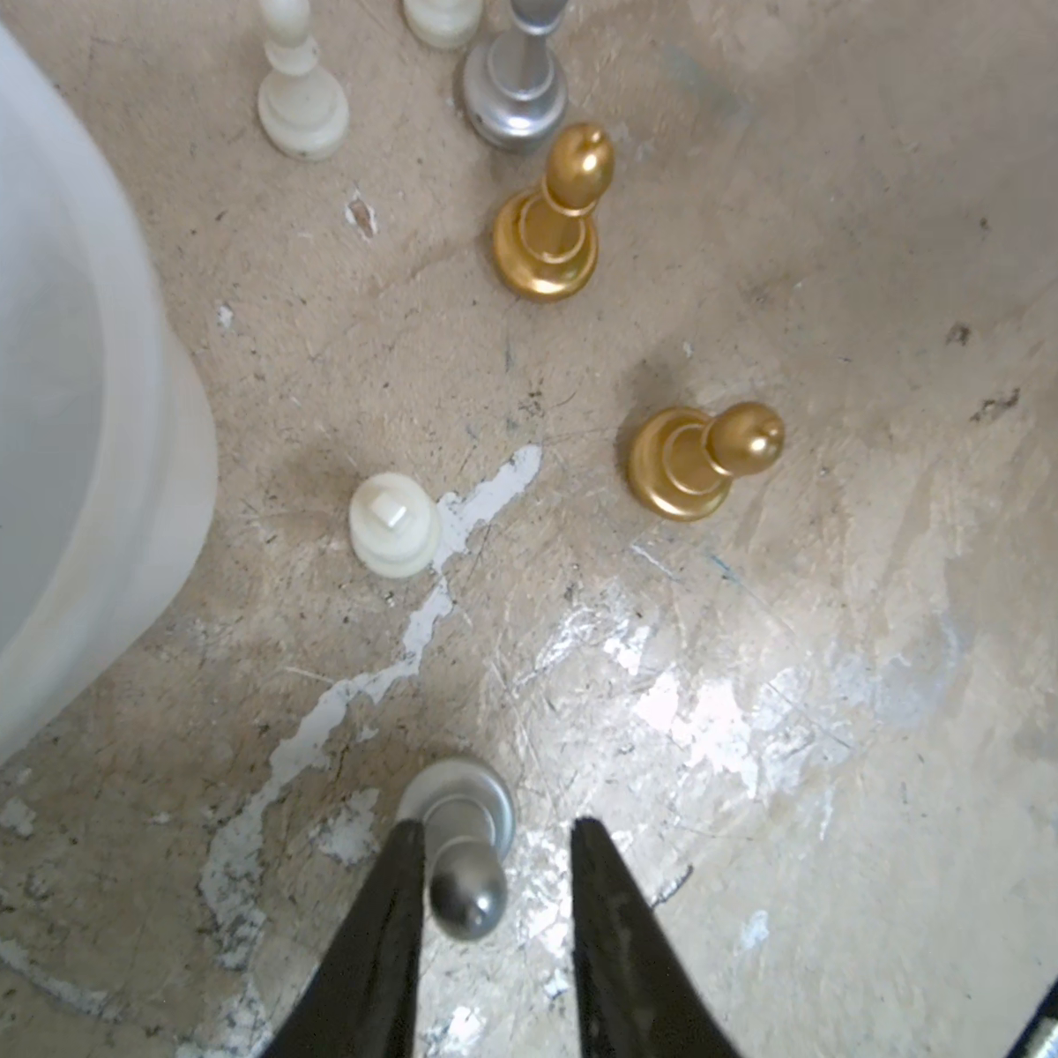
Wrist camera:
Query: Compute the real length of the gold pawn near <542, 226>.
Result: I'd put the gold pawn near <542, 226> at 35mm.
